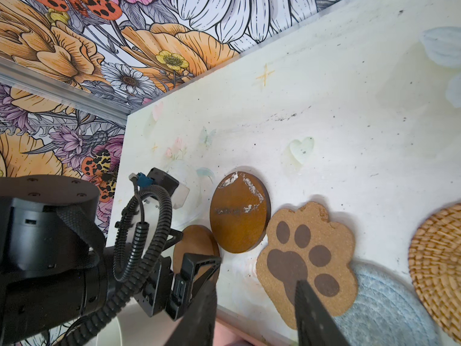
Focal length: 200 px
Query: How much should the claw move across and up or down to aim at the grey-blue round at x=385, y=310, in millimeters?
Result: Right by 115 millimeters, down by 95 millimeters
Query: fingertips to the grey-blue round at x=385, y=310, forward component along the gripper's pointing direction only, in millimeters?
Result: 50 millimeters
